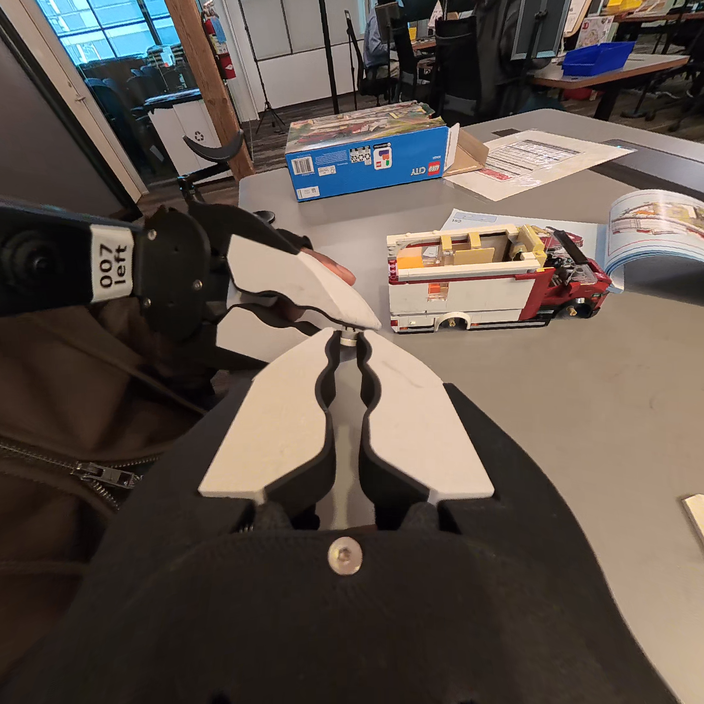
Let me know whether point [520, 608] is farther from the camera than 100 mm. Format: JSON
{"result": false}

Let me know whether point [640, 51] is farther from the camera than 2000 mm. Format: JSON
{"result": true}

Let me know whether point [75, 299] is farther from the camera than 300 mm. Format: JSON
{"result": false}

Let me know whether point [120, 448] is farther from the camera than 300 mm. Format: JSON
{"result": false}

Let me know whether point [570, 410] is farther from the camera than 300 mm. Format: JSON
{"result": false}

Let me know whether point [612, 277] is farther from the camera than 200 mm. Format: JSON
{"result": true}

